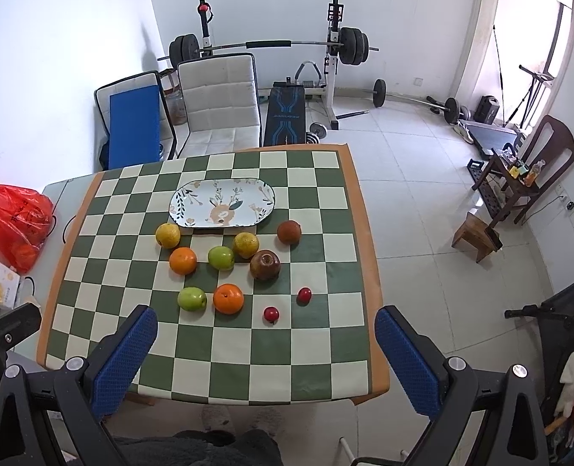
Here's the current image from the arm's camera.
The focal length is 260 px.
Camera-to-spot at column 89, row 82 range (metres)? Answer: 0.94 meters.
Does the spot at column 460, row 269 or the spot at column 180, row 25 sit farther from the camera? Answer: The spot at column 180, row 25.
How do the spot at column 414, row 199 and the spot at column 429, row 129 compare, which is closer to the camera? Answer: The spot at column 414, row 199.
The spot at column 89, row 82 is how far from the spot at column 414, row 199 (metres)? Answer: 2.15 meters.
Estimate how far from the lens the spot at column 292, row 72 is. Use metres. Answer: 2.08 meters.
